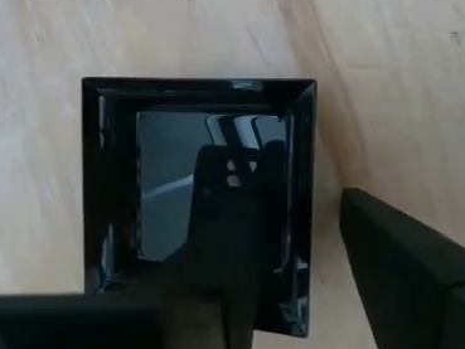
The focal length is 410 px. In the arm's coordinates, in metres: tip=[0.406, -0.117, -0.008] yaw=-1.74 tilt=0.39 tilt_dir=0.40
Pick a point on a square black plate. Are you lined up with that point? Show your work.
Square black plate: pixel (197, 184)
Spot straight below the gripper: (298, 202)
Error right in the picture ≈ -0.024 m
Error up in the picture ≈ 0.005 m
Picture right, in the arm's axes = (cos(yaw), sin(yaw)) = (cos(-1.74), sin(-1.74)) = (-0.168, -0.986)
Picture up, in the arm's axes = (-sin(yaw), cos(yaw)) = (0.986, -0.168)
Move = error right * picture right + error up * picture up = -0.024 * (-0.168, -0.986) + 0.005 * (0.986, -0.168) = (0.009, 0.023) m
Target = tip + move = (0.406, -0.117) + (0.009, 0.023) = (0.415, -0.094) m
Length of the move = sqrt(0.009^2 + 0.023^2) = 0.025 m
Lined up (within 0.02 m)? 0.025 >= 0.02, so no
